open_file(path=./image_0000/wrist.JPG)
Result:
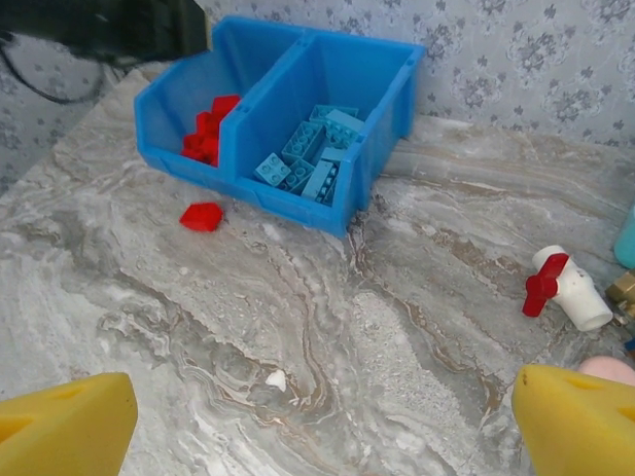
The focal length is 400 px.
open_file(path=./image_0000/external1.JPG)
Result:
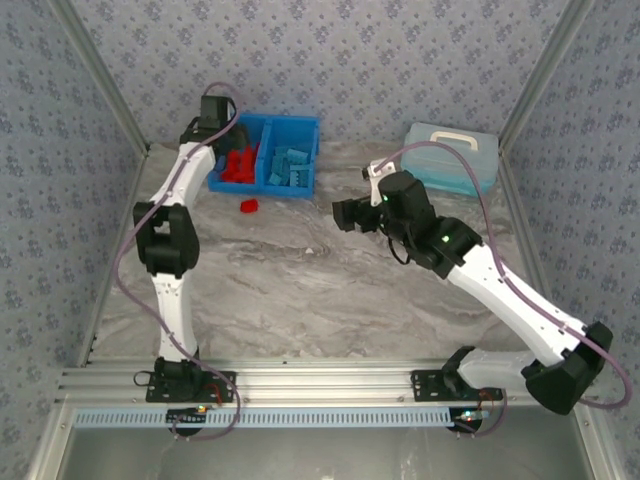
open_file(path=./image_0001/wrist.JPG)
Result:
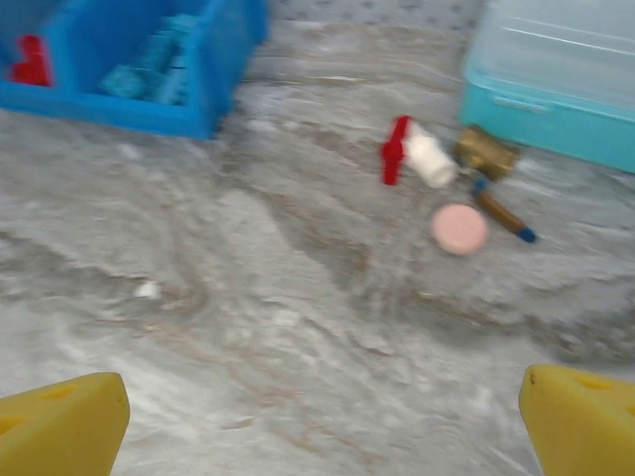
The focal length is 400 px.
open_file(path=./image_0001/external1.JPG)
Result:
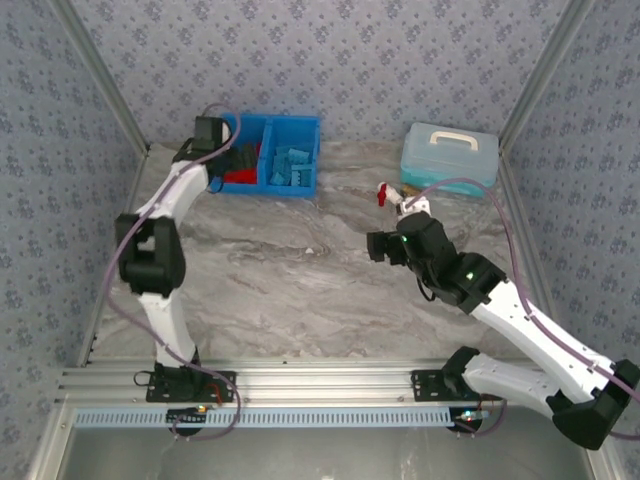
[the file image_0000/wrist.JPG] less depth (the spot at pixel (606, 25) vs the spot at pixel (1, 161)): the spot at pixel (606, 25)
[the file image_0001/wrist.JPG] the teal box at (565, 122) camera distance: 0.37 m
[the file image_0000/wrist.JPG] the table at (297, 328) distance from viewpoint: 0.42 m
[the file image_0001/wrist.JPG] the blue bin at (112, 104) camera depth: 0.41 m
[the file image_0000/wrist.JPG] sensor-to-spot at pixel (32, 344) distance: 0.45 m
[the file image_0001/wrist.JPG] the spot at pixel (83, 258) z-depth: 0.39 m
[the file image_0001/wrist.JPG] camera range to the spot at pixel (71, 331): 0.36 m
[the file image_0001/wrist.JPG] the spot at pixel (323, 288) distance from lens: 0.36 m
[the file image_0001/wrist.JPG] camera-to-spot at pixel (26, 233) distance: 0.41 m
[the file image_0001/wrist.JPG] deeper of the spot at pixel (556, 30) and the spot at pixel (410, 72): the spot at pixel (410, 72)
